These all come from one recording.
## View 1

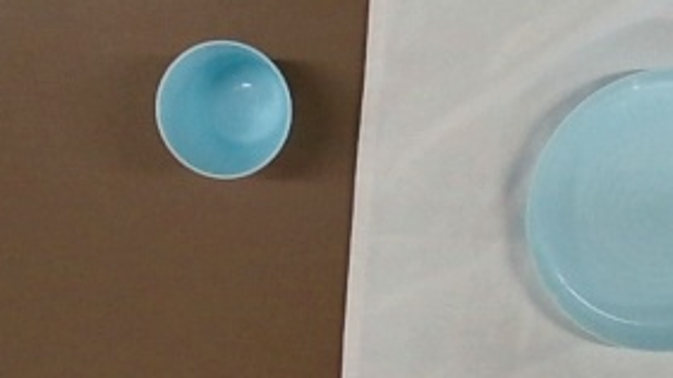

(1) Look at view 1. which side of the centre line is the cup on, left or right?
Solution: Left
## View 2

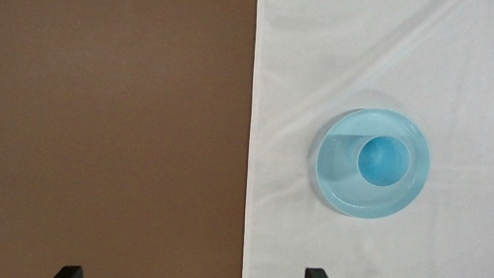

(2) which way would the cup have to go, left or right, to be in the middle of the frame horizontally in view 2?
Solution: Left
